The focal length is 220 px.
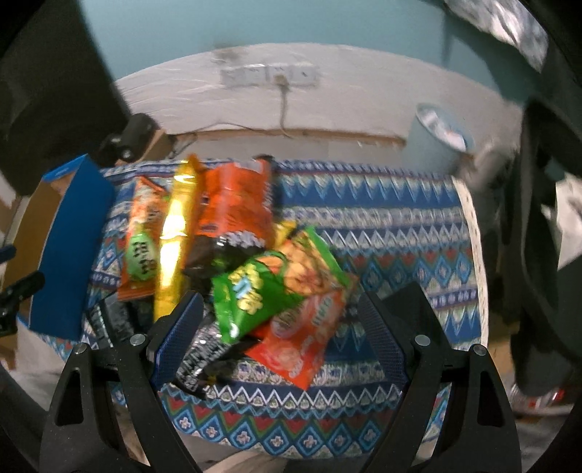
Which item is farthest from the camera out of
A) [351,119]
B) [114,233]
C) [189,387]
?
[351,119]

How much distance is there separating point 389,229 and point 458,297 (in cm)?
14.4

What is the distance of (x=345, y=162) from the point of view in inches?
32.38

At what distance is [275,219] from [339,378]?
0.733 feet

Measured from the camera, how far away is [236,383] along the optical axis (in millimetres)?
216

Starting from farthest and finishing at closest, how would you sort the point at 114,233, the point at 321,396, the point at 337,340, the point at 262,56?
the point at 262,56
the point at 114,233
the point at 337,340
the point at 321,396

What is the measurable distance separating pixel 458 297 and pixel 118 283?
485mm

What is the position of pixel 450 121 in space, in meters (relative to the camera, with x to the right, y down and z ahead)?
(0.579, -0.392, 0.535)

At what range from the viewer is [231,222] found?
8.62 inches

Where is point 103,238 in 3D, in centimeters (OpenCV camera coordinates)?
(-31.3, 0.6, 30.3)

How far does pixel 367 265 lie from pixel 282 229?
4.79 inches

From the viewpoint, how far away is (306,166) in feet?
1.053

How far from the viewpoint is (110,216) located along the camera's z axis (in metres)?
0.323

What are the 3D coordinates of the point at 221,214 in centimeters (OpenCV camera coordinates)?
(-6.2, -2.2, 22.4)

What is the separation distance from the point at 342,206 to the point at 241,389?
0.889ft

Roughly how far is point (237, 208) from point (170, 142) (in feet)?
3.067

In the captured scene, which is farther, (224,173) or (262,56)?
(262,56)

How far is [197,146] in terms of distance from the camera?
911 mm

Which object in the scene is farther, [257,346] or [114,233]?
[114,233]

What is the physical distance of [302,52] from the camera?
548mm

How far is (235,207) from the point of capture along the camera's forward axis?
0.735 feet

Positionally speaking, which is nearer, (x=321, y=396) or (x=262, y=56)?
(x=321, y=396)

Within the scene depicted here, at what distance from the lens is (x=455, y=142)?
50.4cm
